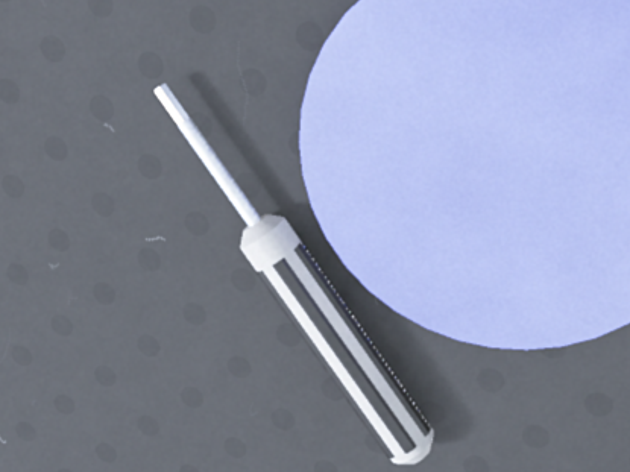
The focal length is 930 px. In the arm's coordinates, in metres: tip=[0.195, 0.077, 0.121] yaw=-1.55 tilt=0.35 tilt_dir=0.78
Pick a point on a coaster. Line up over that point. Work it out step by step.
Coaster: pixel (515, 144)
Spot straight below the gripper: (498, 68)
Offset right in the image ≈ 0.005 m
Offset up in the image ≈ -0.017 m
Image right, in the arm's axes = (cos(yaw), sin(yaw)) = (cos(-1.55), sin(-1.55)) = (0.021, -1.000)
Image up, in the arm's axes = (-sin(yaw), cos(yaw)) = (1.000, 0.021)
Move = offset right × image right + offset up × image up = 0.005 × (0.021, -1.000) + (-0.017) × (1.000, 0.021) = (-0.017, -0.005) m
Target = tip + move = (0.195, 0.077) + (-0.017, -0.005) = (0.178, 0.072) m
Length of the move = √((-0.017)² + (-0.005)²) = 0.018 m
Lined up already (within 0.02 m)? 0.018 < 0.02, so yes
